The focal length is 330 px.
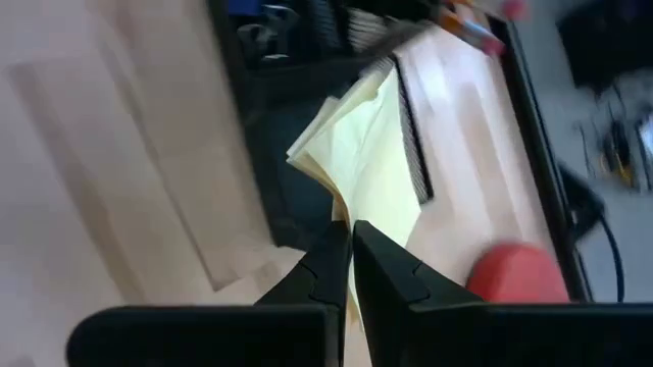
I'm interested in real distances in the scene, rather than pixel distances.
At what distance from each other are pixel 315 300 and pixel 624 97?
10.227 feet

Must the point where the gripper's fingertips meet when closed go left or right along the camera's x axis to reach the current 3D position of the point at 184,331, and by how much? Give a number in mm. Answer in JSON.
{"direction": "left", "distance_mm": 26}

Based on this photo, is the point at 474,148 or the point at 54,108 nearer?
the point at 54,108

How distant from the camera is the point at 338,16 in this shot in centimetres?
24.9

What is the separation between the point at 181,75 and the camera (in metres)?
0.21

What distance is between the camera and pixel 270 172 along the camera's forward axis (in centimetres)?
23.2

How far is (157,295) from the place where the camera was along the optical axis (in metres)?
0.20

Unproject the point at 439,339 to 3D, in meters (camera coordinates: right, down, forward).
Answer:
(0.017, 0.024, 0.050)

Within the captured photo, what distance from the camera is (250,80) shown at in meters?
0.22

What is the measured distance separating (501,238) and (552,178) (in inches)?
3.67

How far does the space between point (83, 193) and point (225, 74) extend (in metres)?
0.11

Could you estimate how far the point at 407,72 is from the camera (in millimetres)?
303

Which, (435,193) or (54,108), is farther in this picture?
(435,193)

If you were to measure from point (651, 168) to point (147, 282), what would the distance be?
10.710 feet

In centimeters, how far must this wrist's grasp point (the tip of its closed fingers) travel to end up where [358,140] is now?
3.5

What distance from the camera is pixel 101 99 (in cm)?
19.0

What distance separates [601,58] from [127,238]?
8.847 ft

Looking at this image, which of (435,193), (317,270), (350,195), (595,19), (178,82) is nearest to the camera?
(317,270)

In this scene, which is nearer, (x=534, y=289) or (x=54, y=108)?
(x=54, y=108)

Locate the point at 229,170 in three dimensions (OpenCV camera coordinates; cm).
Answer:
(-6.4, -0.8, 22.5)

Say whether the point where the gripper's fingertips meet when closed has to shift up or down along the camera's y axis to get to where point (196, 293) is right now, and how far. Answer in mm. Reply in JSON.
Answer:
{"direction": "down", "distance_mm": 52}

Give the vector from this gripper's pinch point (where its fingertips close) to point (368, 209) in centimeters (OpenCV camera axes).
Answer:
(0.5, -0.9, 1.1)

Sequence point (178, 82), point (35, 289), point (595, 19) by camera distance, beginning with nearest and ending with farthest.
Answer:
point (35, 289) < point (178, 82) < point (595, 19)

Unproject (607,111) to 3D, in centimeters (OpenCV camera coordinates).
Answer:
(204.6, -51.7, 237.2)

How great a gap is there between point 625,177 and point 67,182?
320.1 cm

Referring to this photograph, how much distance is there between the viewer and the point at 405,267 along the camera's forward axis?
74 mm

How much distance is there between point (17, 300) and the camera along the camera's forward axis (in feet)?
0.56
